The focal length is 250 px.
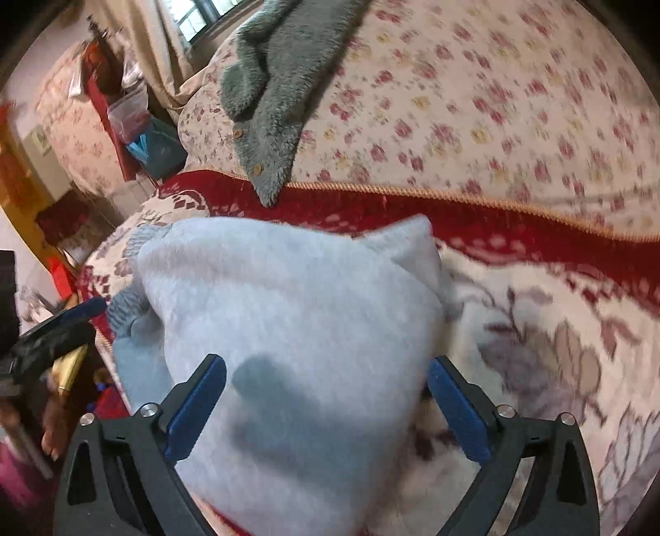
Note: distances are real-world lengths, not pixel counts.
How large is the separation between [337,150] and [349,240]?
0.32 m

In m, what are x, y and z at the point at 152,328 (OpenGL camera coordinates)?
(-0.153, -0.039, -0.183)

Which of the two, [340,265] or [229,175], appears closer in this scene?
[340,265]

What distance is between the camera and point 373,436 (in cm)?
11.1

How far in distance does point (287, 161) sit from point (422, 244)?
1.263 ft

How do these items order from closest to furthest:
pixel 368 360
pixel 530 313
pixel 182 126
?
pixel 368 360, pixel 530 313, pixel 182 126

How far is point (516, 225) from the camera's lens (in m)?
0.27

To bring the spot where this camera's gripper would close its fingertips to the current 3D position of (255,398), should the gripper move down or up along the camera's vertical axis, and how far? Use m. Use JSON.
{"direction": "down", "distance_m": 0.020}

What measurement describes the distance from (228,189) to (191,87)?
51.7 cm

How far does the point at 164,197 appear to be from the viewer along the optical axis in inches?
23.22

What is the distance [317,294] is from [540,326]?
20.4 cm

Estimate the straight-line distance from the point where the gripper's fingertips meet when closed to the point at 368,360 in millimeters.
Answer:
22

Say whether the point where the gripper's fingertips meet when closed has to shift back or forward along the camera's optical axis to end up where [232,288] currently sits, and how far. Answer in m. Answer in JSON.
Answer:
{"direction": "forward", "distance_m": 0.022}

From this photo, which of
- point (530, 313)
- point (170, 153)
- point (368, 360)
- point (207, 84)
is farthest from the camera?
point (170, 153)

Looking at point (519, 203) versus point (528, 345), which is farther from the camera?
point (519, 203)

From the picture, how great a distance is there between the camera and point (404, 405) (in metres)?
0.12

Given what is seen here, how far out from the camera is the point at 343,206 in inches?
16.73

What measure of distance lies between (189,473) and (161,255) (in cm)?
15.3

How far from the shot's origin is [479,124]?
0.26 metres

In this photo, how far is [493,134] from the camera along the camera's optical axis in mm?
255

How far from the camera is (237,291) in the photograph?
0.489 feet

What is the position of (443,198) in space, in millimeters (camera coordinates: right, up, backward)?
(175, 127, -333)

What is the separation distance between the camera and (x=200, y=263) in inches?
6.24

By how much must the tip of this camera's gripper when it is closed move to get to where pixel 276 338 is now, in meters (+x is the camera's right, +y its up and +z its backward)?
(-0.027, 0.008, -0.001)

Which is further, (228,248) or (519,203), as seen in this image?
(519,203)

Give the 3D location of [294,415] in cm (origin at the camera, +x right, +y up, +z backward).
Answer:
(-1.5, -6.4, -11.1)

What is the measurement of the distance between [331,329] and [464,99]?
0.38 metres
